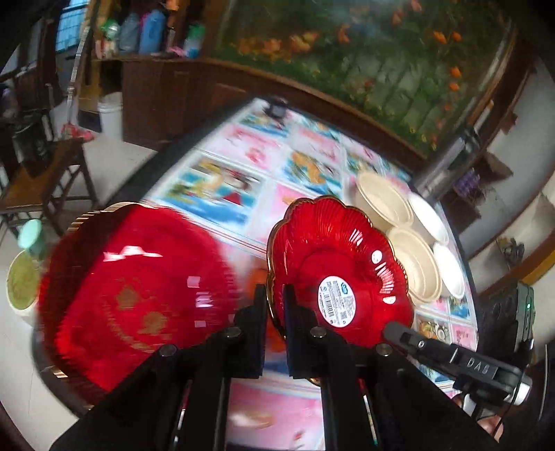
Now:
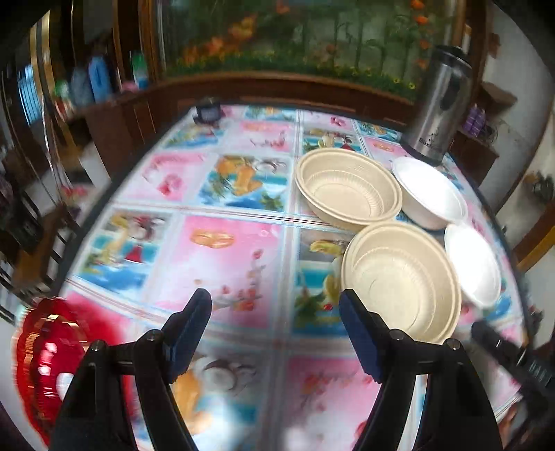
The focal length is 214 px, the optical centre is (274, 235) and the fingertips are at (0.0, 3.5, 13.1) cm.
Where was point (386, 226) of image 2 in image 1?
[406, 230]
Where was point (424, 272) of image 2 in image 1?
[419, 266]
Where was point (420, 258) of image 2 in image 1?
[418, 257]
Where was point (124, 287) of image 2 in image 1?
[224, 220]
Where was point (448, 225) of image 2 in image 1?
[436, 243]
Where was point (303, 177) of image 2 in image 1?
[362, 185]
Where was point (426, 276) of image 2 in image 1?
[420, 268]
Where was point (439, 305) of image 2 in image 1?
[428, 285]
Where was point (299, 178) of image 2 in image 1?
[361, 186]
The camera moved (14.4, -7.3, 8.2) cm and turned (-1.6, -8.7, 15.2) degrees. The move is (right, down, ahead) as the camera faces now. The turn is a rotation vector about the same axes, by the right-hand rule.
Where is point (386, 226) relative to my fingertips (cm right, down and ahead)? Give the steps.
In image 1: (406, 230)
Lens distortion: too large to triangulate
Depth by eye ≈ 20.5 cm
Right of the camera ≈ 11.9 cm
Down from the camera ≈ -1.0 cm
Offset = (right, down, depth) − fingertips = (11.9, -1.0, 20.5) − (0.0, 3.5, 13.1) = (11.9, -4.5, 7.4) cm
Between the fingers? no
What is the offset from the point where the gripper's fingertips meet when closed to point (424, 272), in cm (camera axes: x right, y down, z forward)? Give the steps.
In image 1: (419, 266)
Lens distortion: too large to triangulate
Depth by eye ≈ 20.3 cm
Right of the camera ≈ 17.4 cm
Down from the camera ≈ 4.4 cm
Offset = (right, down, depth) − fingertips = (17.4, 4.4, 20.3) − (0.0, 3.5, 13.1) = (17.4, 0.9, 7.2) cm
Between the fingers? no
